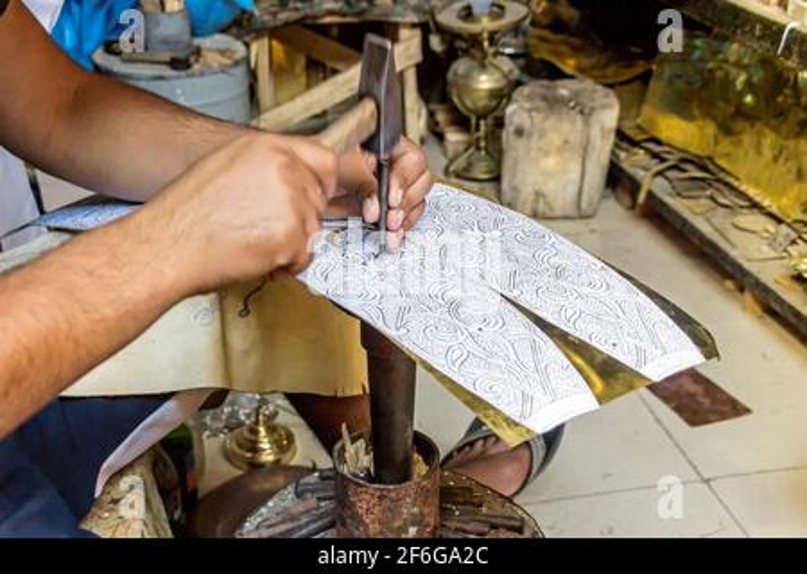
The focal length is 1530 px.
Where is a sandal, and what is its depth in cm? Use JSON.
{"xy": [535, 449], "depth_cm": 187.2}
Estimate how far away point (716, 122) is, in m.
2.524
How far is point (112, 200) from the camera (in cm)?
152.0
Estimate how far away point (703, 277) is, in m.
2.427
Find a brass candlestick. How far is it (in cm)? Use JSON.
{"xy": [260, 440], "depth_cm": 196.7}
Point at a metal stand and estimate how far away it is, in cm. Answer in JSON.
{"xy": [390, 408], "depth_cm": 140.9}
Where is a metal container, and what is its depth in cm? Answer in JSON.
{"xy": [194, 81], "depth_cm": 252.9}
